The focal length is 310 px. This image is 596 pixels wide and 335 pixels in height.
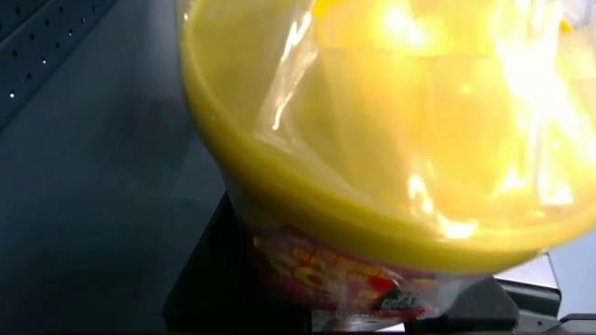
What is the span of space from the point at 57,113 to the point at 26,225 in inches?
4.51

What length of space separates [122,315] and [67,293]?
1.61 inches

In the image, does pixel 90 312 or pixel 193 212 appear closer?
pixel 90 312

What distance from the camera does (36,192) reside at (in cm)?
23.9

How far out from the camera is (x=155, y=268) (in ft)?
0.725

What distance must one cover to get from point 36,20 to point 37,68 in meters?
0.044

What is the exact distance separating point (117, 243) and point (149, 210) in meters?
0.033

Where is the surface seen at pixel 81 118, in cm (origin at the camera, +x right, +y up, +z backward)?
(-20.2, 4.6, -28.7)

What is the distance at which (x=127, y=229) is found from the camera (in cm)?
23.5

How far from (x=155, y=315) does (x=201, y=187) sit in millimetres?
103

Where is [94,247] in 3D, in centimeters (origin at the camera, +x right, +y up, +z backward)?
(-14.9, -5.8, -22.3)

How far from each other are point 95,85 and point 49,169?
4.15 inches

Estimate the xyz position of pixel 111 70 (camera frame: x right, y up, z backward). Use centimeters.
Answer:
(-20.0, 10.4, -33.1)

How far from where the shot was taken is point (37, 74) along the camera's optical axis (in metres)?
0.301

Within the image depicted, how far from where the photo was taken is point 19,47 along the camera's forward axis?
0.278 meters

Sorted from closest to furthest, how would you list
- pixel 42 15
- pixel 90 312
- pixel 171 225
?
pixel 90 312, pixel 171 225, pixel 42 15

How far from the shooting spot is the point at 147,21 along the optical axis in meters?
0.394

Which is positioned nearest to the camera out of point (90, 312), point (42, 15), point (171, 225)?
point (90, 312)

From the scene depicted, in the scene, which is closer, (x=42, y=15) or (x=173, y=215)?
(x=173, y=215)

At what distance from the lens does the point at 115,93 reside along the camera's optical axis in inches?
12.25

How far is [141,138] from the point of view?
283 mm

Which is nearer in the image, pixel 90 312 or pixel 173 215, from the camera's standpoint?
pixel 90 312

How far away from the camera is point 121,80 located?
0.324 m
